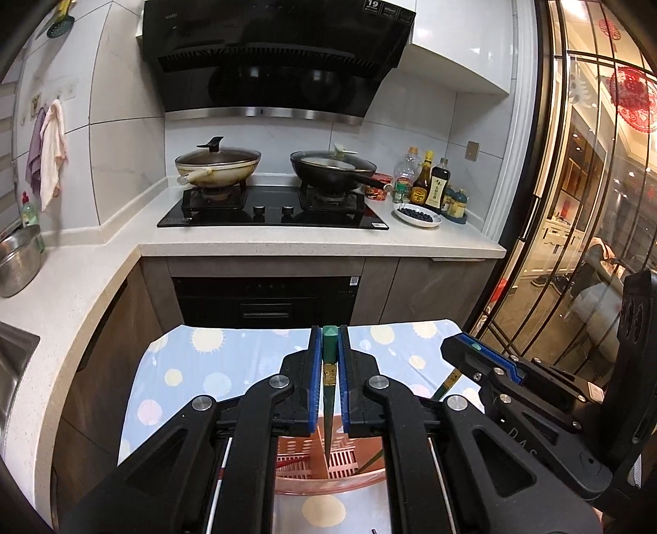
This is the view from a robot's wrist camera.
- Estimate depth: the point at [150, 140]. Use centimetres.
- 74.0 centimetres
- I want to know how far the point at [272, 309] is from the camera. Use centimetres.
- 79.2 centimetres
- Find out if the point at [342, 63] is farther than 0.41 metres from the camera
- Yep
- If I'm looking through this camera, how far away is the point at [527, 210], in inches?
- 31.4 inches
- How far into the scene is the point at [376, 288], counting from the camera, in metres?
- 0.833 metres
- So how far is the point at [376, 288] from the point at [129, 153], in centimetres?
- 99.2 centimetres
